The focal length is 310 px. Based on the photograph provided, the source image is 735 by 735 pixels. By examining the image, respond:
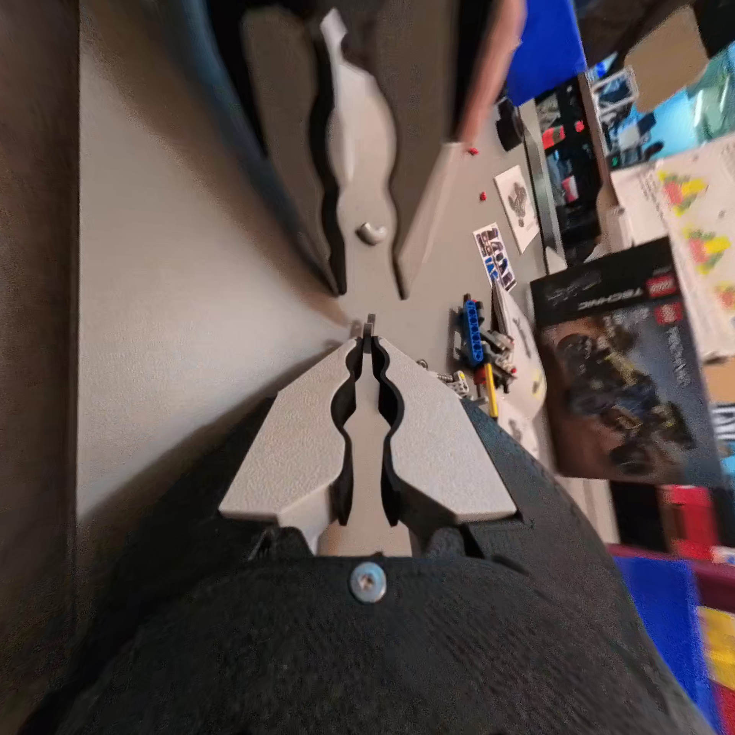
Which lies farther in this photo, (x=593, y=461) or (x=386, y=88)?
(x=593, y=461)

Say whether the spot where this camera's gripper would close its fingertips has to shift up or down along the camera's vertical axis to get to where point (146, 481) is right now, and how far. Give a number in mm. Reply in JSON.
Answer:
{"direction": "down", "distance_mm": 49}

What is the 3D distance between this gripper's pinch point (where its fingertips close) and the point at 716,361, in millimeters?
501

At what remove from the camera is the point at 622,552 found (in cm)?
49.9

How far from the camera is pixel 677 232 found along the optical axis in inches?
16.31

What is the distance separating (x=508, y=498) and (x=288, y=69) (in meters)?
0.148

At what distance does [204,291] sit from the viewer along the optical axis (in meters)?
0.116

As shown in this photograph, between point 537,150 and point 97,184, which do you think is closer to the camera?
point 97,184

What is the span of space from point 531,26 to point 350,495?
621mm

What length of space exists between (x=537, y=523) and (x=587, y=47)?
2.083m

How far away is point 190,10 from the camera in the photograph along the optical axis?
0.432 ft

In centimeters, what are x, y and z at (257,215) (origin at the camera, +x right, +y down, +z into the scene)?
(-4.9, -6.8, 13.8)

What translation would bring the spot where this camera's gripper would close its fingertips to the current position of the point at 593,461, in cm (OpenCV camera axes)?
(26.4, 12.4, 20.7)

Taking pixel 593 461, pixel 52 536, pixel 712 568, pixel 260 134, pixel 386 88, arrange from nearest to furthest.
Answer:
pixel 52 536
pixel 386 88
pixel 260 134
pixel 593 461
pixel 712 568

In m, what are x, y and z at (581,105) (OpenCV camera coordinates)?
(1.127, -1.383, 1.626)

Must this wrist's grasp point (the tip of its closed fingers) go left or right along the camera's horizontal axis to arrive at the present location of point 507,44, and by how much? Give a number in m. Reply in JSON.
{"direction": "right", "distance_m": 0.049}

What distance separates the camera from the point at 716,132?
4367 mm

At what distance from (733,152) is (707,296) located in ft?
0.645

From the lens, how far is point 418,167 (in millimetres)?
111

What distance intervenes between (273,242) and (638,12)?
204.7cm

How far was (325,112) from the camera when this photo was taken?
0.117 m

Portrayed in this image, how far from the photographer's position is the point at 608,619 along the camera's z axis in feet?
0.161

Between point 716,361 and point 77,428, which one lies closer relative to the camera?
point 77,428

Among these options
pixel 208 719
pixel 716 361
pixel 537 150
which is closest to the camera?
pixel 208 719

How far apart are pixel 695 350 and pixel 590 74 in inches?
91.78

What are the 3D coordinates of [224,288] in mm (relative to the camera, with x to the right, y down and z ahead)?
(-56, -31, 122)

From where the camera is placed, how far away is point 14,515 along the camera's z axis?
0.251 ft
